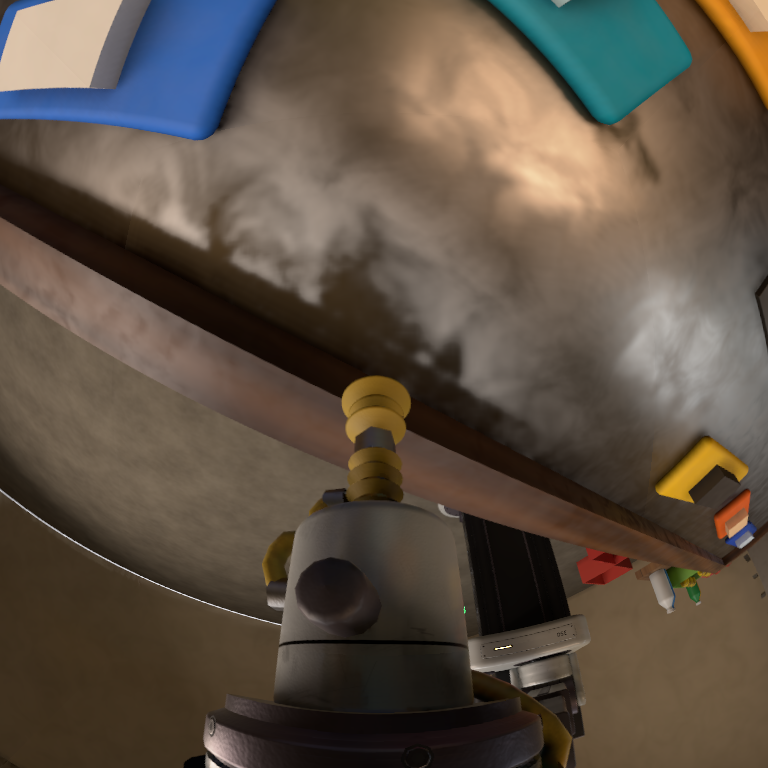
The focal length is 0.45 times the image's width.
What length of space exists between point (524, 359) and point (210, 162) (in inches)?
10.01

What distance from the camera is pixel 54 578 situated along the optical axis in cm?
222.7

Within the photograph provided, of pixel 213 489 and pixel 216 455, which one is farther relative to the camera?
pixel 213 489

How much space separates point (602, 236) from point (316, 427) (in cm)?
23.6

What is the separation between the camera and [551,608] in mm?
850

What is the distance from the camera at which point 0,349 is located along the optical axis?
3.662 ft

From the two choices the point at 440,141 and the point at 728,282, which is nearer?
the point at 440,141

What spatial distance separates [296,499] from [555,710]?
65.36 inches

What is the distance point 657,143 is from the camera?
13.9cm

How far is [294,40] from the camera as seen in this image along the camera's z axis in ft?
0.387

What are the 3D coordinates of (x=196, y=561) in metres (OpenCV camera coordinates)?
(-1.630, 1.543, 2.426)

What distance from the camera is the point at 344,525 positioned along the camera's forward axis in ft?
0.212

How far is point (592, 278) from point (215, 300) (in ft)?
0.855

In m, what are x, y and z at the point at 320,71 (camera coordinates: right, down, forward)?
(-0.035, -0.170, 0.132)

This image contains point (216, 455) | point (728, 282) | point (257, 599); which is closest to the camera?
point (728, 282)

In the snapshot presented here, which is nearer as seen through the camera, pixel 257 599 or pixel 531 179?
pixel 531 179

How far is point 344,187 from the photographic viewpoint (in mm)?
175

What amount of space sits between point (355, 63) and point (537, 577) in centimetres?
127.5

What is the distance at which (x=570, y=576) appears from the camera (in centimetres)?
273.3

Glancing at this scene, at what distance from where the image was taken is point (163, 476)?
1.676 m

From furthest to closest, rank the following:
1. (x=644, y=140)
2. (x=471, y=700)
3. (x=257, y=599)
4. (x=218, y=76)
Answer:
(x=257, y=599), (x=644, y=140), (x=218, y=76), (x=471, y=700)

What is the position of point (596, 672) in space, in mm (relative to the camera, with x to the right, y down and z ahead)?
(2344, 3182, 2341)

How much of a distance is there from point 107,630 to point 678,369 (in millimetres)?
4858
